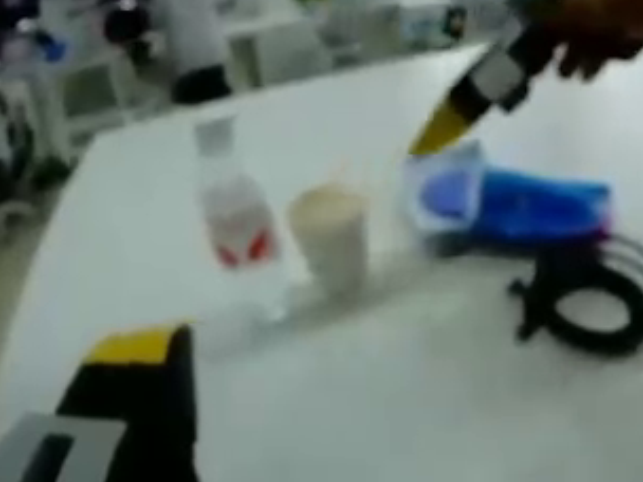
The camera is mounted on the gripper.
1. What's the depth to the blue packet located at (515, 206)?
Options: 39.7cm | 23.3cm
39.7cm
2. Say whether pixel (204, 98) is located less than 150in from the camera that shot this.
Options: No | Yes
Yes
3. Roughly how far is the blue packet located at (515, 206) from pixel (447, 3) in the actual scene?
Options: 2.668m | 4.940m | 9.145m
2.668m
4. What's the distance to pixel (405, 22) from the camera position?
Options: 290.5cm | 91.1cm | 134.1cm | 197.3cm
290.5cm
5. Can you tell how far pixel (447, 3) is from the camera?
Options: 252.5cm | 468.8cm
252.5cm
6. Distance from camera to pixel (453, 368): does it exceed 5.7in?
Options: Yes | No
Yes
